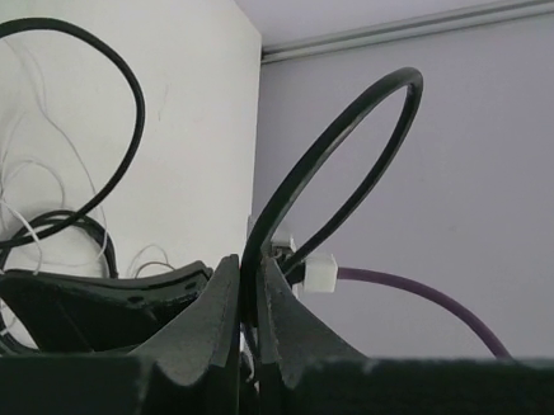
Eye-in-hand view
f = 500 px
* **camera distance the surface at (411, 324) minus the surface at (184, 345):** 73.8 centimeters
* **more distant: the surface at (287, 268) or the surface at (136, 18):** the surface at (136, 18)
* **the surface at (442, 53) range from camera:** 90.0 centimeters
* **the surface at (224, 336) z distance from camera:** 8.7 centimeters
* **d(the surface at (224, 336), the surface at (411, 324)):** 78.5 centimeters
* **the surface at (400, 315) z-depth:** 82.8 centimeters
